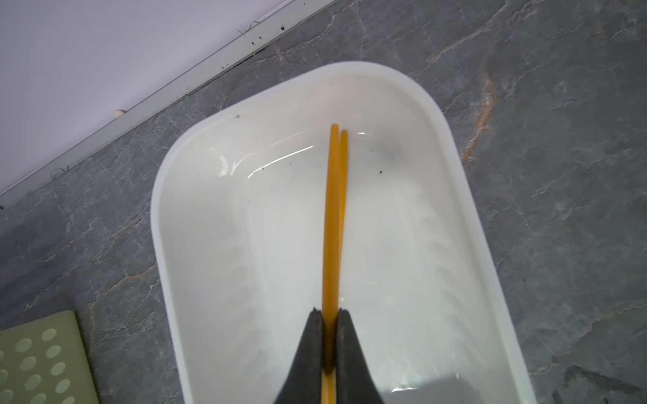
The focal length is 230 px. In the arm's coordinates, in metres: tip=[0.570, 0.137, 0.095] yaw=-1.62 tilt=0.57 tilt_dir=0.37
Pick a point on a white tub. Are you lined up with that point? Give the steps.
White tub: pixel (237, 204)
Going straight down, the gripper lands at: (349, 273)
Error right in the picture: about -0.092 m
Error up in the picture: about 0.049 m
Picture right, in the arm's axes = (cos(yaw), sin(yaw)) = (cos(-1.62), sin(-1.62)) = (-0.049, -0.999)
Picture up, in the arm's axes = (-sin(yaw), cos(yaw)) = (0.999, -0.049)
Move = error right * picture right + error up * picture up = -0.092 * (-0.049, -0.999) + 0.049 * (0.999, -0.049) = (0.053, 0.090) m
Goal = tip + move = (0.570, 0.137) + (0.053, 0.090) = (0.623, 0.227) m
Distance to move = sqrt(0.053^2 + 0.090^2) = 0.104 m
Lined up (within 0.02 m)? 0.104 >= 0.02, so no
